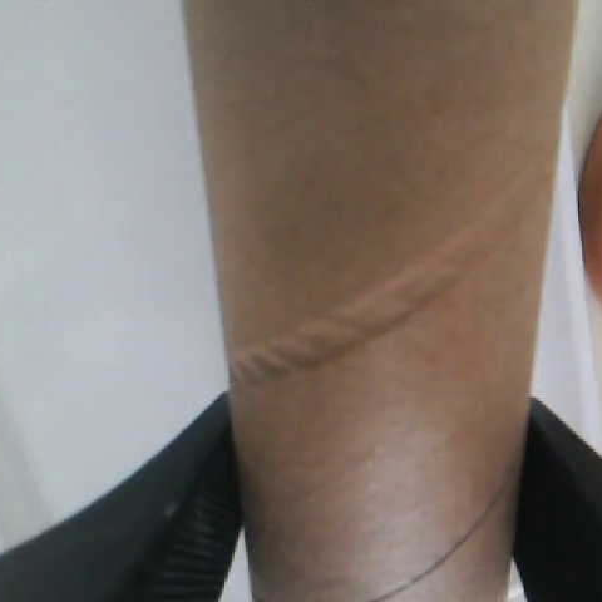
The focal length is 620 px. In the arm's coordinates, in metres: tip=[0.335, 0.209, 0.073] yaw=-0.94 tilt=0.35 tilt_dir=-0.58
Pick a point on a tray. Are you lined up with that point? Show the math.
Tray: at (98, 251)
Going straight down, the gripper lands at: (380, 439)
Offset right in the image: about -0.054 m
Offset up in the image: about 0.022 m
Image right, in the arm's axes = (cos(yaw), sin(yaw)) = (cos(-0.94), sin(-0.94)) = (0.590, -0.808)
Image up, in the arm's axes = (-sin(yaw), cos(yaw)) = (0.808, 0.590)
Move = offset right * image right + offset up * image up = -0.054 * (0.590, -0.808) + 0.022 * (0.808, 0.590) = (-0.014, 0.057) m
Target = tip + move = (0.335, 0.209) + (-0.014, 0.057) = (0.321, 0.266) m
Length of the move = sqrt((-0.014)^2 + 0.057^2) = 0.059 m
Lined up (within 0.02 m)? 0.059 >= 0.02, so no
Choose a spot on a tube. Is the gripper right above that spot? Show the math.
Tube: at (380, 251)
Going straight down, the gripper lands at: (380, 439)
Offset right in the image: about -0.013 m
Offset up in the image: about 0.044 m
Image right, in the arm's axes = (cos(yaw), sin(yaw)) = (cos(-0.94), sin(-0.94)) = (0.590, -0.808)
Image up, in the arm's axes = (-sin(yaw), cos(yaw)) = (0.808, 0.590)
Move = offset right * image right + offset up * image up = -0.013 * (0.590, -0.808) + 0.044 * (0.808, 0.590) = (0.028, 0.036) m
Target = tip + move = (0.335, 0.209) + (0.028, 0.036) = (0.363, 0.245) m
Length of the move = sqrt(0.028^2 + 0.036^2) = 0.046 m
Lined up (within 0.02 m)? 0.046 >= 0.02, so no
